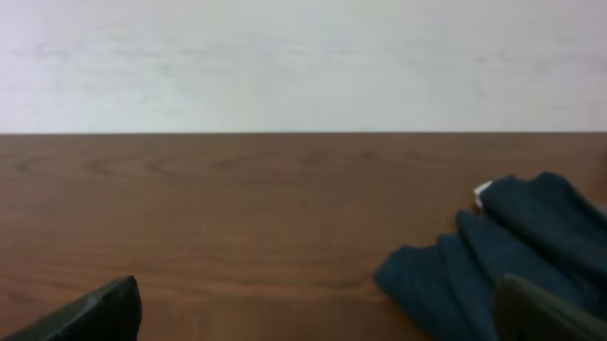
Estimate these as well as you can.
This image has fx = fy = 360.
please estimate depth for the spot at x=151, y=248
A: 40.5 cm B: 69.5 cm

A

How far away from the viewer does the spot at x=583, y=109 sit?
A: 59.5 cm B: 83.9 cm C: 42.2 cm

A

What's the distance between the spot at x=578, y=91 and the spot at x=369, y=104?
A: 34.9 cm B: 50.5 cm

A

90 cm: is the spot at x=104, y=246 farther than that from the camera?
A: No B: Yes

A

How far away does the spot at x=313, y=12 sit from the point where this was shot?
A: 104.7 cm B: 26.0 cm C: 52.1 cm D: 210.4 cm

C

